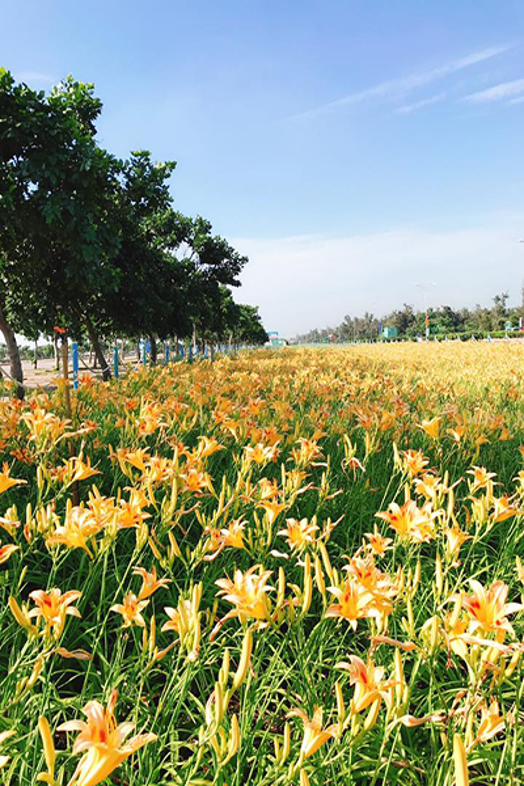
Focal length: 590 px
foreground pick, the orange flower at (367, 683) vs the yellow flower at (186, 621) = orange flower
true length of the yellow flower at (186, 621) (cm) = 10.7
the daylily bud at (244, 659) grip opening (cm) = 1.4
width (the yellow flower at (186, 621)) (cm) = 5.2
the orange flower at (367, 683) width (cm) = 7.9
